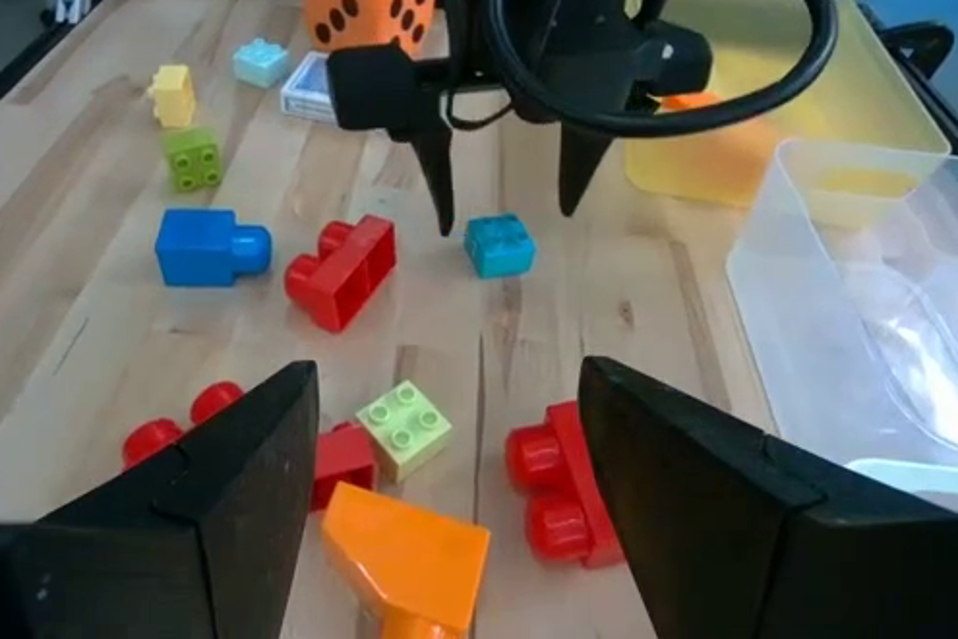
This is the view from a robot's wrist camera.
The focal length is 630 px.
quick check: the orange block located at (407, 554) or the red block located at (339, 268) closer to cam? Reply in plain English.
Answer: Going with the orange block.
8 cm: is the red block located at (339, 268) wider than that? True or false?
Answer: False
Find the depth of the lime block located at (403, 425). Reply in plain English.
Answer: It's roughly 28.2 cm from the lens.
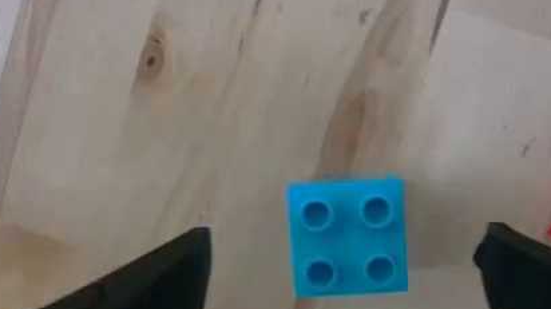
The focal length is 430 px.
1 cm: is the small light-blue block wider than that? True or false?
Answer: True
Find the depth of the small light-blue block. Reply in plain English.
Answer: It's roughly 11.9 cm from the lens.
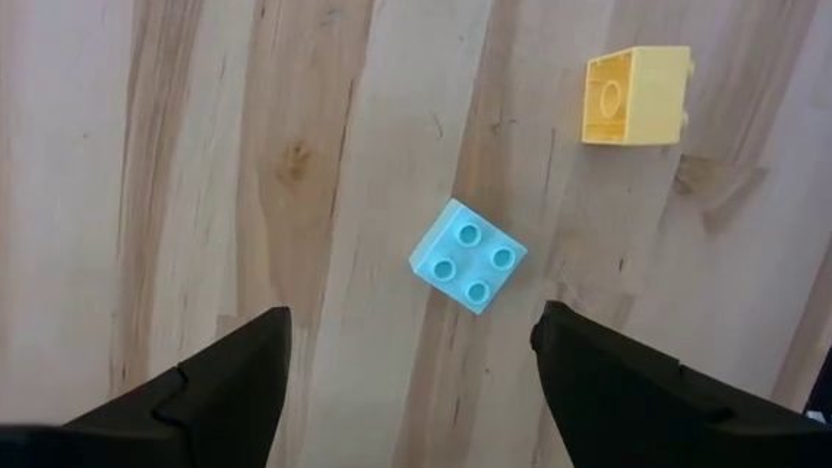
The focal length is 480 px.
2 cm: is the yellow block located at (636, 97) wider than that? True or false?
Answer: True
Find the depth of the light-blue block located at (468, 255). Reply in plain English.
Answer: It's roughly 17.9 cm from the lens.
